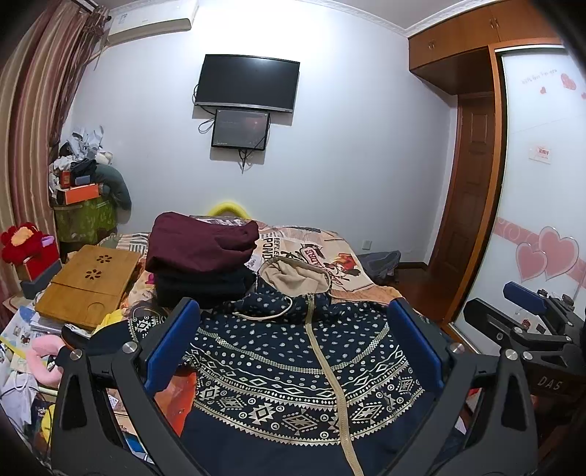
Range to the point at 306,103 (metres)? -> 1.477
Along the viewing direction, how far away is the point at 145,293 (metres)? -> 0.488
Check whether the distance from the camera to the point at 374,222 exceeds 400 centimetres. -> No
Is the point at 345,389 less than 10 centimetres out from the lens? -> No
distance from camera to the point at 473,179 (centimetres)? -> 153.3
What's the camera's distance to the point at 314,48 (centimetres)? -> 130.2
